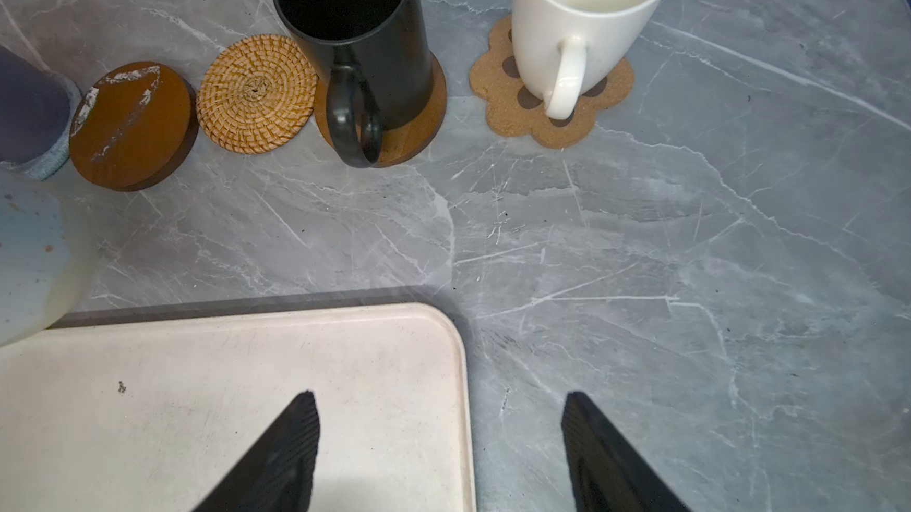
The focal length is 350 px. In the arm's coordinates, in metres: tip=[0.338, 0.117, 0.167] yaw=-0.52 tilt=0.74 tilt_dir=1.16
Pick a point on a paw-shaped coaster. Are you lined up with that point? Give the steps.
Paw-shaped coaster: at (516, 114)
Spot straight below the gripper: (470, 355)
Gap right in the image: about 0.037 m
Gap up in the image: about 0.167 m
Image right, in the arm's axes = (cos(yaw), sin(yaw)) = (cos(-0.52), sin(-0.52)) = (0.868, -0.497)
Image up, in the arm's axes = (-sin(yaw), cos(yaw)) = (0.497, 0.868)
Move = gap right * image right + gap up * image up = 0.037 * (0.868, -0.497) + 0.167 * (0.497, 0.868) = (0.115, 0.127) m
Target = tip + move = (0.338, 0.117) + (0.115, 0.127) = (0.453, 0.244) m
Length of the move = sqrt(0.115^2 + 0.127^2) = 0.171 m
Lined up (within 0.02 m)? 0.171 >= 0.02, so no
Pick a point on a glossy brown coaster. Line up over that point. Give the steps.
Glossy brown coaster: at (131, 123)
Spot straight below the gripper: (470, 355)
Gap right in the image: about -0.287 m
Gap up in the image: about 0.169 m
Image right, in the arm's axes = (cos(yaw), sin(yaw)) = (cos(-0.52), sin(-0.52)) = (0.868, -0.497)
Image up, in the arm's axes = (-sin(yaw), cos(yaw)) = (0.497, 0.868)
Move = gap right * image right + gap up * image up = -0.287 * (0.868, -0.497) + 0.169 * (0.497, 0.868) = (-0.165, 0.289) m
Target = tip + move = (0.338, 0.117) + (-0.165, 0.289) = (0.173, 0.406) m
Length of the move = sqrt((-0.165)^2 + 0.289^2) = 0.333 m
Lined up already (within 0.02 m)? 0.333 >= 0.02, so no
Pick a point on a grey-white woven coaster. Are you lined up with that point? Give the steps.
Grey-white woven coaster: at (57, 150)
Spot straight below the gripper: (470, 355)
Gap right in the image: about -0.357 m
Gap up in the image: about 0.148 m
Image right, in the arm's axes = (cos(yaw), sin(yaw)) = (cos(-0.52), sin(-0.52)) = (0.868, -0.497)
Image up, in the arm's axes = (-sin(yaw), cos(yaw)) = (0.497, 0.868)
Move = gap right * image right + gap up * image up = -0.357 * (0.868, -0.497) + 0.148 * (0.497, 0.868) = (-0.236, 0.306) m
Target = tip + move = (0.338, 0.117) + (-0.236, 0.306) = (0.102, 0.423) m
Length of the move = sqrt((-0.236)^2 + 0.306^2) = 0.386 m
Lined up (within 0.02 m)? 0.386 >= 0.02, so no
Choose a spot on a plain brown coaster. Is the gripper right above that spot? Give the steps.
Plain brown coaster: at (418, 123)
Spot straight below the gripper: (470, 355)
Gap right in the image: about -0.040 m
Gap up in the image: about 0.162 m
Image right, in the arm's axes = (cos(yaw), sin(yaw)) = (cos(-0.52), sin(-0.52)) = (0.868, -0.497)
Image up, in the arm's axes = (-sin(yaw), cos(yaw)) = (0.497, 0.868)
Move = gap right * image right + gap up * image up = -0.040 * (0.868, -0.497) + 0.162 * (0.497, 0.868) = (0.046, 0.160) m
Target = tip + move = (0.338, 0.117) + (0.046, 0.160) = (0.384, 0.277) m
Length of the move = sqrt(0.046^2 + 0.160^2) = 0.166 m
Lined up (within 0.02 m)? 0.166 >= 0.02, so no
